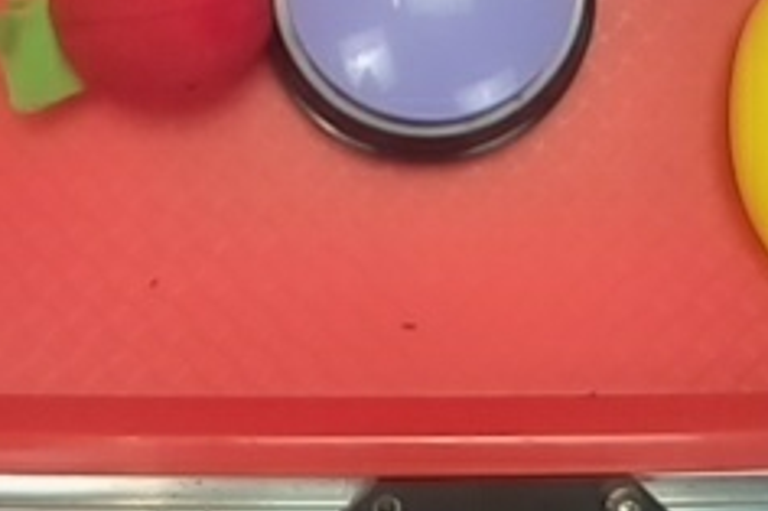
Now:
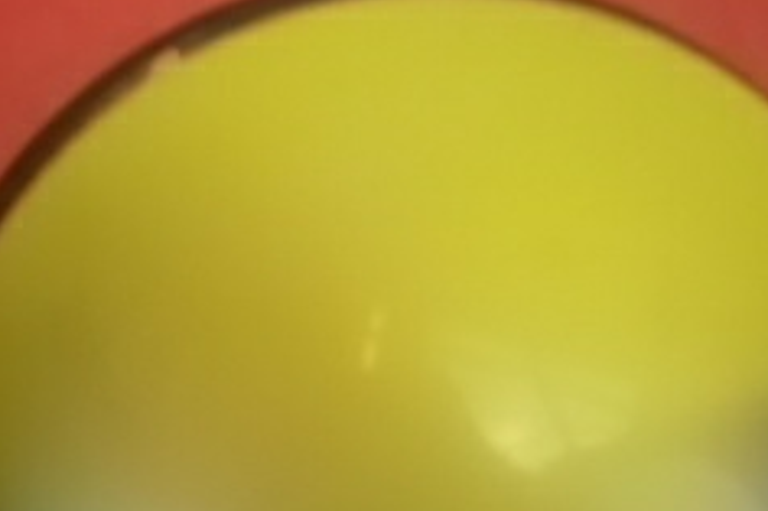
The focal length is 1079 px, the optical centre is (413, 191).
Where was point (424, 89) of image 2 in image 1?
out of view
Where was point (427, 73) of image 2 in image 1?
out of view
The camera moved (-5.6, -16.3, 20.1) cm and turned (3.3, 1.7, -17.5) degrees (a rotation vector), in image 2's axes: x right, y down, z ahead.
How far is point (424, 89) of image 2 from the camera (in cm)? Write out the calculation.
In image 1: out of view, so can't triangulate
Estimated depth ~ 6.8 cm
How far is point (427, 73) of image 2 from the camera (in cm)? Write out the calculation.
In image 1: out of view, so can't triangulate
Estimated depth ~ 6.8 cm
